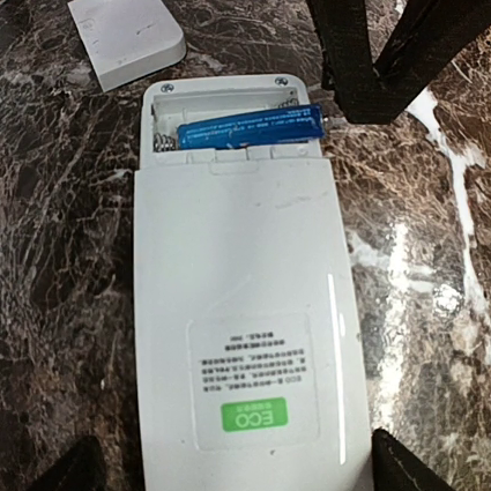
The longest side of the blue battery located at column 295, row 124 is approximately 1.6 inches.
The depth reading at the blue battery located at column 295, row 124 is 4.1 inches.
